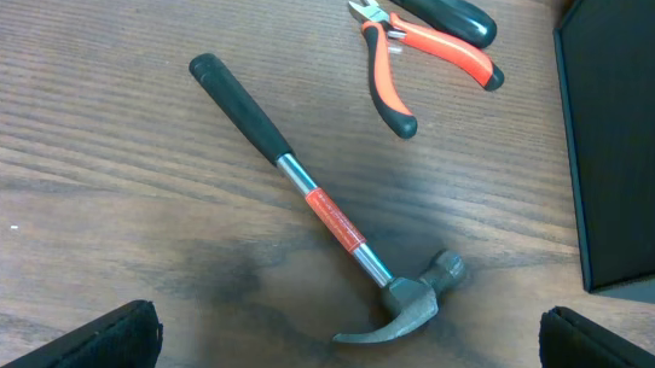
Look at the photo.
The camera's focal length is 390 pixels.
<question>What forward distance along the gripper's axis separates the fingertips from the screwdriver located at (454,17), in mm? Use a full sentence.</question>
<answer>The forward distance from the fingertips along the gripper's pointing direction to the screwdriver located at (454,17) is 194 mm.</answer>
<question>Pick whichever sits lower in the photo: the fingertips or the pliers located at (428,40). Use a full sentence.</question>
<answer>The fingertips are lower in the photo.</answer>
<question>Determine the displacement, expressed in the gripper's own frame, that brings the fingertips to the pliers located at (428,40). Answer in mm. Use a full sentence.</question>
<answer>Using the gripper's own axes, the move from the fingertips to the pliers located at (428,40) is 47 mm right, 48 mm up and 185 mm forward.</answer>
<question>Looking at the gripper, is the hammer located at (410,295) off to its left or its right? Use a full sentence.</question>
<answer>Relative to the gripper, the hammer located at (410,295) is on the right.</answer>
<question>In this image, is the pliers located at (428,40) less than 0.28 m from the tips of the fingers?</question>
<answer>yes</answer>
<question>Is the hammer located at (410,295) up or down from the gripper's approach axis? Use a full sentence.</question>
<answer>For pointing at the hammer located at (410,295), the required vertical shift in the tool frame is down.</answer>
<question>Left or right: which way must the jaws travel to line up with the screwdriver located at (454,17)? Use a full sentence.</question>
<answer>To line up with the screwdriver located at (454,17), the gripper must shift right.</answer>
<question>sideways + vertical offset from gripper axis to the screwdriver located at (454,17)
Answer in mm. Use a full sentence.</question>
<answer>In gripper coordinates, pointing the fingers straight at the screwdriver located at (454,17) calls for a shift of 64 mm right and 61 mm up.</answer>
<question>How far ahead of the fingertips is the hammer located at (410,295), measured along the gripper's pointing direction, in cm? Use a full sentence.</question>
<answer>The approach depth from the fingertips to the hammer located at (410,295) is about 5.8 cm.</answer>
